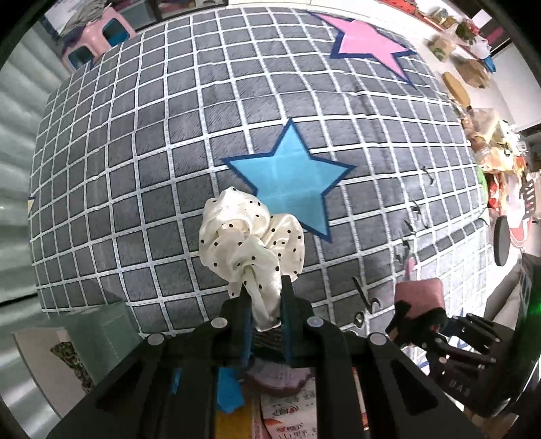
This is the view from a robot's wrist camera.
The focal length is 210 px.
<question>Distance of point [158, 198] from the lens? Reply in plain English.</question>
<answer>193 millimetres from the camera.</answer>
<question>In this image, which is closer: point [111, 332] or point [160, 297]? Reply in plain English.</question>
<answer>I'd say point [111, 332].</answer>
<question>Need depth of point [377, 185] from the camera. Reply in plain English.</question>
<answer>Its depth is about 207 millimetres.</answer>
